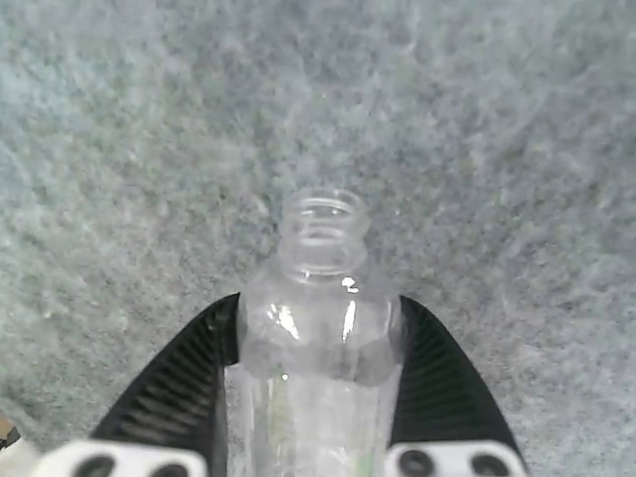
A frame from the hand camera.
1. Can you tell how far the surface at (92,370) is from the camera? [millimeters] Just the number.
166
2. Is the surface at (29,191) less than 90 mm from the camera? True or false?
false
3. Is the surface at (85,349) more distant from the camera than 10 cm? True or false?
true
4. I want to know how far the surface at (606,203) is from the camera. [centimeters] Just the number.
11.7
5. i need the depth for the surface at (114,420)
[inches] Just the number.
3.2
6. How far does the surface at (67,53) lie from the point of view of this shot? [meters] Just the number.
0.114
